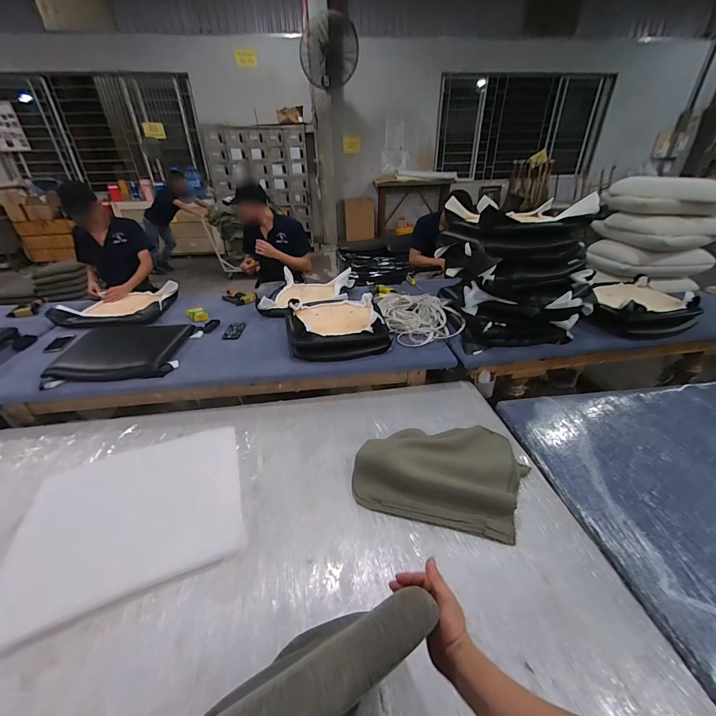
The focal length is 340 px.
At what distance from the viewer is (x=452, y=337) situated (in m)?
1.590

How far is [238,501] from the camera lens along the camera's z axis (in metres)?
1.004

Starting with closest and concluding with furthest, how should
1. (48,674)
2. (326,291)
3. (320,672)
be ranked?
(320,672), (48,674), (326,291)

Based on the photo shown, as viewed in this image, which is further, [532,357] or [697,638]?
[532,357]

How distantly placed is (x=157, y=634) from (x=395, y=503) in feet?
2.095

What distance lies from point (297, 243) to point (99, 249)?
50.29 inches

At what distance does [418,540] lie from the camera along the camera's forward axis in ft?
2.997

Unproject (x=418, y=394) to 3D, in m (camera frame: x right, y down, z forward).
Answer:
(0.266, 0.161, 1.483)

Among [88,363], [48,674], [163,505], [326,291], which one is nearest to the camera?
[48,674]

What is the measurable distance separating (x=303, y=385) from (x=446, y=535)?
82.6 cm

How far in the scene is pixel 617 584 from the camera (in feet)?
2.649

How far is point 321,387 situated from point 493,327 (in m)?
0.790

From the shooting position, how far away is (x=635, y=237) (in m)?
1.935

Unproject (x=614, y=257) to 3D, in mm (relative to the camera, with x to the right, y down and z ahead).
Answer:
(1625, -634, 2134)

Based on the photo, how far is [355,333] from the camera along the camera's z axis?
1.441m

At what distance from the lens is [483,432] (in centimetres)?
117.9

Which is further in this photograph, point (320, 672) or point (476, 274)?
point (476, 274)

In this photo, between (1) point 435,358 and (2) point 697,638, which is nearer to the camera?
(2) point 697,638

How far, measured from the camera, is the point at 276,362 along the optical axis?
1.486 meters

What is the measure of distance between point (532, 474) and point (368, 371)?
73.5cm

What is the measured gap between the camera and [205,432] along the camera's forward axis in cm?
125.5

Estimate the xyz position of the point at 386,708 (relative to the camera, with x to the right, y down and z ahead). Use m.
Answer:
(0.054, 0.673, 0.647)

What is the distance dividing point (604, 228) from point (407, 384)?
1.616 m
